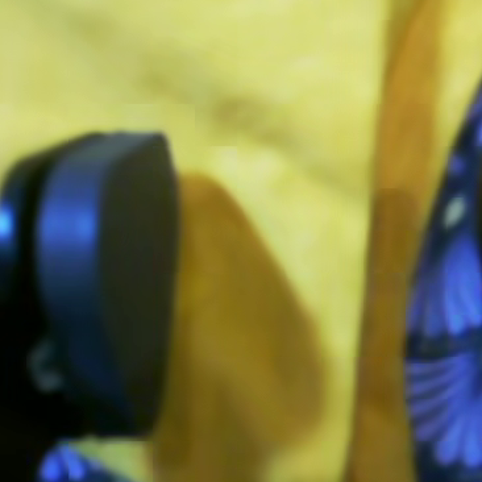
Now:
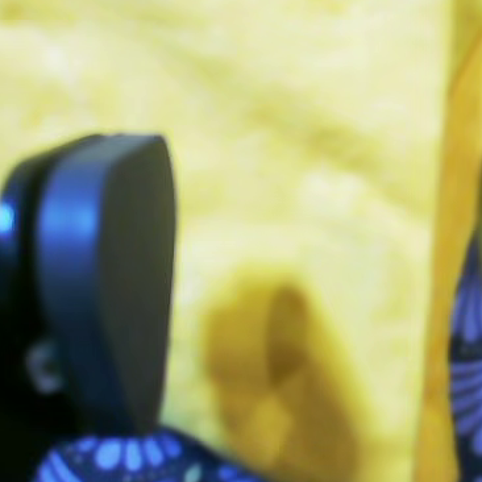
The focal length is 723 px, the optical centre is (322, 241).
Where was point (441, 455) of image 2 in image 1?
[395, 465]
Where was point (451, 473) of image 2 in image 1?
out of view
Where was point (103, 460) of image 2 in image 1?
hidden
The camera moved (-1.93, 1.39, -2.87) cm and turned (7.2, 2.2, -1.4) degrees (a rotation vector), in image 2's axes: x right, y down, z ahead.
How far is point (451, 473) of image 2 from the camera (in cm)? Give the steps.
Match in image 1: out of view, so can't triangulate
Depth by eye ≈ 16.2 cm
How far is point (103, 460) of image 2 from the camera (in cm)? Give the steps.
Match in image 1: hidden, so can't triangulate
Depth by eye ≈ 16.5 cm
